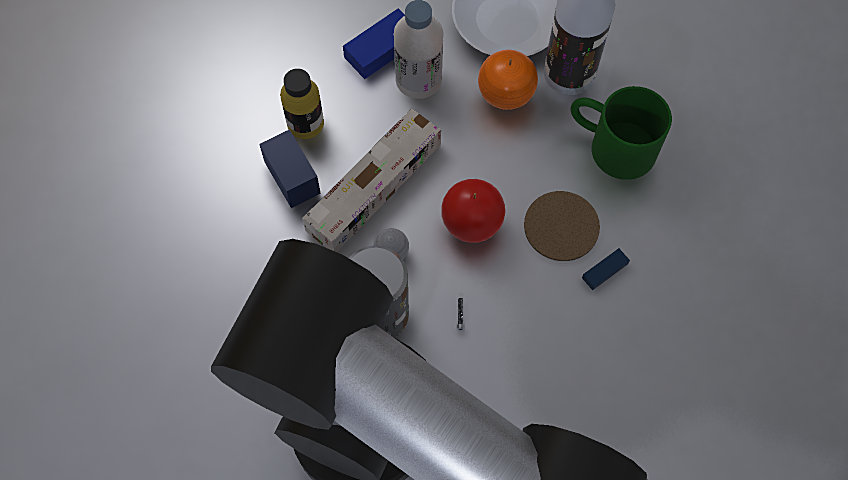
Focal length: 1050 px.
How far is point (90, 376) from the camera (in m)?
1.14
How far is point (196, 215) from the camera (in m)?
1.21
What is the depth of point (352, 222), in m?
1.17
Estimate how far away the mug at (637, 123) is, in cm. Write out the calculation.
Physical size ~ 9.5 cm
Edge pixels: (592, 145), (669, 108)
Size in the image = sqrt((669 - 592)**2 + (145 - 108)**2) = 85 px
Distance = focal length * physical size / size in the image = 1050 * 9.5 / 85 = 117.4 cm
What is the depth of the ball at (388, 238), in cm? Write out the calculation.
Physical size ~ 3.6 cm
Edge pixels: (378, 234), (408, 247)
Size in the image = sqrt((408 - 378)**2 + (247 - 234)**2) = 33 px
Distance = focal length * physical size / size in the image = 1050 * 3.6 / 33 = 114.5 cm
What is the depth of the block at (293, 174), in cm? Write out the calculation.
Physical size ~ 8.2 cm
Edge pixels: (272, 137), (308, 199)
Size in the image = sqrt((308 - 272)**2 + (199 - 137)**2) = 72 px
Distance = focal length * physical size / size in the image = 1050 * 8.2 / 72 = 119.6 cm
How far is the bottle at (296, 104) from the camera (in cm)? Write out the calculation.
Physical size ~ 4.3 cm
Edge pixels: (283, 107), (320, 100)
Size in the image = sqrt((320 - 283)**2 + (107 - 100)**2) = 38 px
Distance = focal length * physical size / size in the image = 1050 * 4.3 / 38 = 118.8 cm
